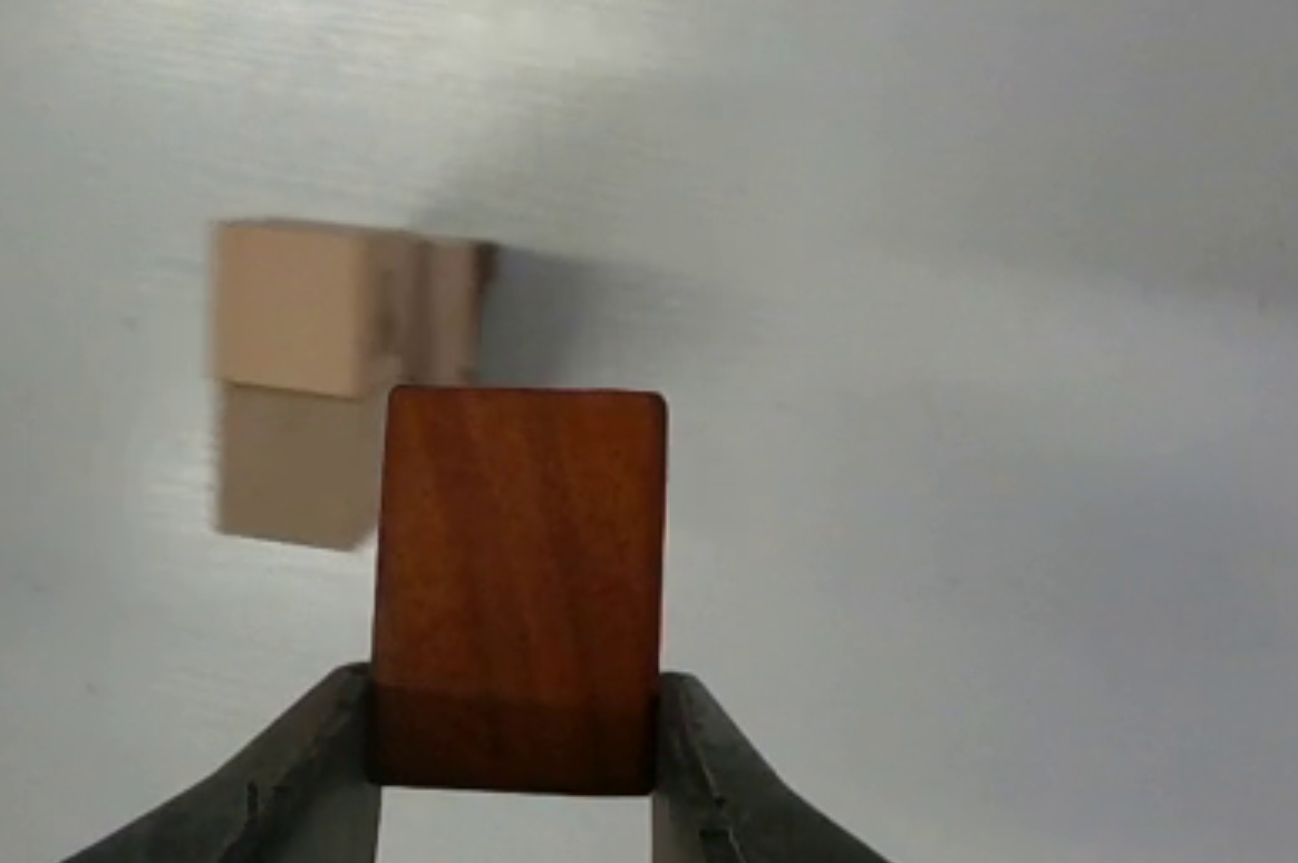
<question>In a NumPy image array indexed as img[row, col] with row 0 at the top, is the row index of the tan cube at x=316, y=299 larger than that of the reddish-brown block at x=523, y=500?</question>
<answer>no</answer>
<question>Moving the tan cube at x=316, y=299 which way, left or right, would make it more off-centre in the picture?</question>
<answer>left</answer>
<question>If the rule is 'grab the reddish-brown block at x=523, y=500 unless it is closer to the camera than the tan cube at x=316, y=299', should the reddish-brown block at x=523, y=500 be grabbed?</question>
<answer>no</answer>
<question>Measured horizontally, which side edge of the photo is a longer distance from the tan cube at x=316, y=299: right or left?</question>
<answer>right</answer>
